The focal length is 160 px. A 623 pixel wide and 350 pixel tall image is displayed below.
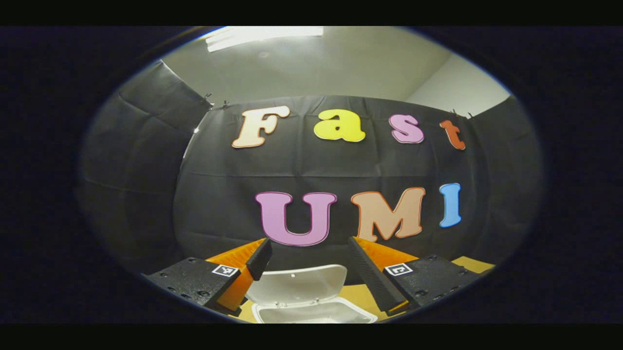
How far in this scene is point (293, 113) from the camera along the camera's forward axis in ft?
2.256

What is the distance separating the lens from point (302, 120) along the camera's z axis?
669 mm

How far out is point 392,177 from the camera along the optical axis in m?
0.580

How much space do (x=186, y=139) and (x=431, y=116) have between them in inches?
55.18

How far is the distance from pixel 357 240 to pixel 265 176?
57.1cm

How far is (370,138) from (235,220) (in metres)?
0.723

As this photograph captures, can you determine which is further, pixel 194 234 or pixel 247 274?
pixel 194 234

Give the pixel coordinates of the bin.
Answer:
(312, 310)

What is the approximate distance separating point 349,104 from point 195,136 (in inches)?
35.92

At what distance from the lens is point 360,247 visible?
11.3cm

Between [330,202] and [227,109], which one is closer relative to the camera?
[330,202]

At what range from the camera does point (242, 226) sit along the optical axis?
59.1cm

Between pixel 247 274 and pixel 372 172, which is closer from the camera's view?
pixel 247 274

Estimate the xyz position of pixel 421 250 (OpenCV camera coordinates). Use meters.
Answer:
(0.520, 0.398, 0.506)

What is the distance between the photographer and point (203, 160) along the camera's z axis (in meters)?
0.675

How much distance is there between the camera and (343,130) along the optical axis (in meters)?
0.640

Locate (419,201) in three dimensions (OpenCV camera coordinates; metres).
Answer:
(0.472, 0.127, 0.545)

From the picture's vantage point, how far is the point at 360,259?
9.9cm
